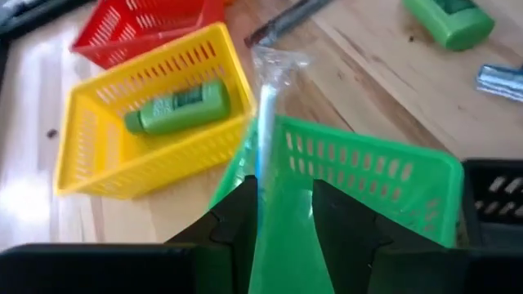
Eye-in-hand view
### Are the gripper and the green basket at pixel 368,176 aligned to within 40 millimeters? Write 1 for yes and 0 for no.
0

